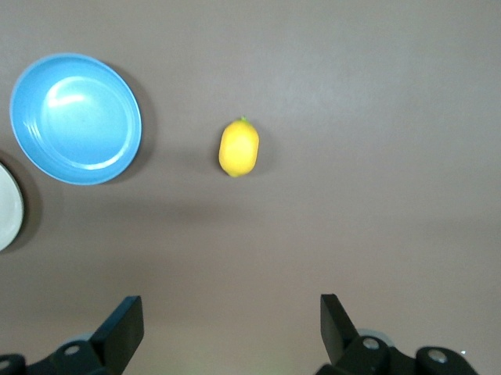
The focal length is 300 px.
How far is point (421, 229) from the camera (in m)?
0.545
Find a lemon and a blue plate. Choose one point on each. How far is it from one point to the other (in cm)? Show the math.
Lemon: at (239, 146), depth ≈ 44.4 cm
Blue plate: at (75, 116), depth ≈ 48.0 cm
Gap across the image ≈ 26.8 cm
Depth gap = 48.0 - 44.4 = 3.6 cm
Total distance = √(gap across the image² + depth gap²) = √(26.8² + 3.6²) = 27.0 cm
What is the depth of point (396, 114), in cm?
49.7
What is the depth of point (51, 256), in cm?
54.1
